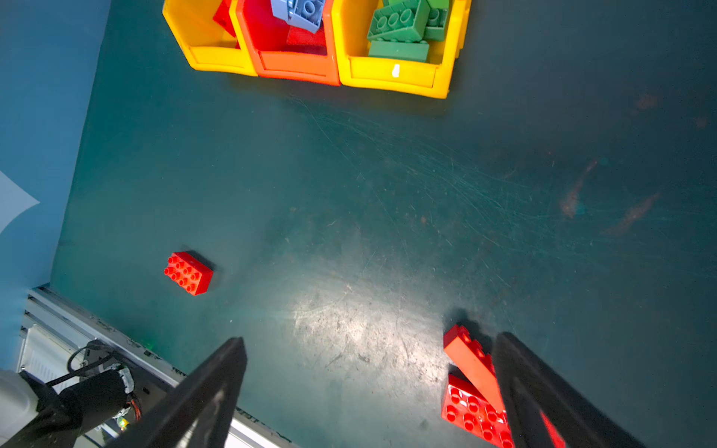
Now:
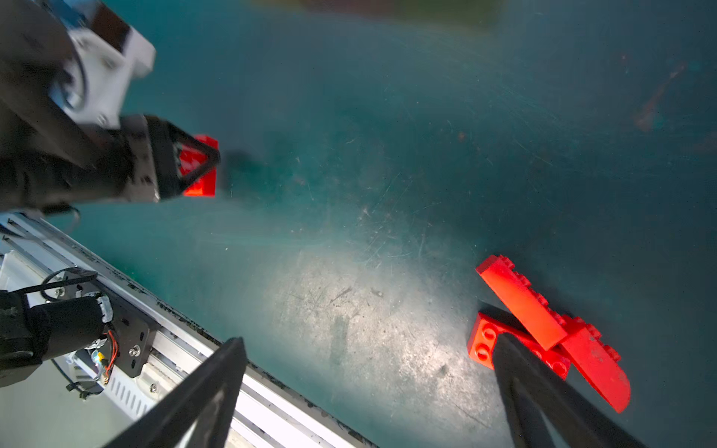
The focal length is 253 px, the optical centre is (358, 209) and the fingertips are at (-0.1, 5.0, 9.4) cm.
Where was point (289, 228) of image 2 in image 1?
[284, 302]
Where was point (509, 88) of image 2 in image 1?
[460, 178]
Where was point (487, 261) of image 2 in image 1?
[452, 330]
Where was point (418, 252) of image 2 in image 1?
[394, 322]
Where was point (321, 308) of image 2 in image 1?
[317, 373]
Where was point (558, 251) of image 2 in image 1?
[509, 319]
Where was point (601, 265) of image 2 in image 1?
[544, 331]
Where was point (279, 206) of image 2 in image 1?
[274, 282]
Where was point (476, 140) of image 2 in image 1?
[436, 223]
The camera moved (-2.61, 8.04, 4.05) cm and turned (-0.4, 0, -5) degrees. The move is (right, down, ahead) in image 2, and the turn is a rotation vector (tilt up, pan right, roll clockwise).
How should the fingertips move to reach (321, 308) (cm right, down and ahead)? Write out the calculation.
Match in image 1: (317, 373)
Lens distortion: small, but non-square pixels can throw off triangulation
Depth by eye ≈ 26.4 cm
Right of the camera ≈ -3.9 cm
Down from the camera ≈ 9.7 cm
Offset = (right, down, depth) − fingertips = (-3.9, 9.7, 26.4) − (-0.1, 5.0, 9.4) = (-3.8, 4.7, 17.0) cm
Would closing now pinch that exact spot? no
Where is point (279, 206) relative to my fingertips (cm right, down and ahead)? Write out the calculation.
Match in image 1: (274, 282)
Lens distortion: small, but non-square pixels can throw off triangulation
Depth by eye ≈ 28.8 cm
Right of the camera = (x − centre x) × depth / focal length = (279 − 358) × 28.8 / 253 = -9.0 cm
Down from the camera = (y − centre y) × depth / focal length = (206 − 209) × 28.8 / 253 = -0.3 cm
Offset = (right, down, depth) − fingertips = (-9.0, -0.3, 28.8) − (-0.1, 5.0, 9.4) = (-8.9, -5.3, 19.4) cm
Would closing now pinch that exact spot? no
